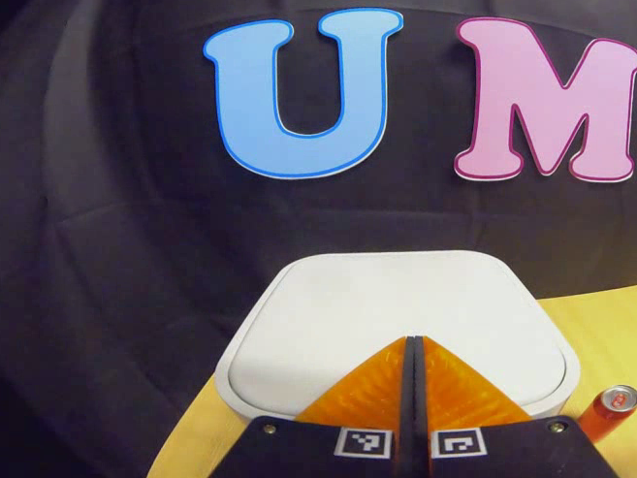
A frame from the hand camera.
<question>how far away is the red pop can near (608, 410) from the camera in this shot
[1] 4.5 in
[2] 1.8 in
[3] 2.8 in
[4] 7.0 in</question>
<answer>[4]</answer>
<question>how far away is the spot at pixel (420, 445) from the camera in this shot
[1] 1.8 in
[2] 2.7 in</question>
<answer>[2]</answer>
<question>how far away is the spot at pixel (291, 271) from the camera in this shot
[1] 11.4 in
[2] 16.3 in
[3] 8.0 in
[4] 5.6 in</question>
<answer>[1]</answer>
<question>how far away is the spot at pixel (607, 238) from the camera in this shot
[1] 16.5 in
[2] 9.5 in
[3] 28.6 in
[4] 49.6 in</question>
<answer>[1]</answer>
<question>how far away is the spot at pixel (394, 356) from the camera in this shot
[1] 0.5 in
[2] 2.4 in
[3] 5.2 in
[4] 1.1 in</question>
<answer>[3]</answer>
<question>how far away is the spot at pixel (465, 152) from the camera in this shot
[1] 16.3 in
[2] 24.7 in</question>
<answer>[1]</answer>
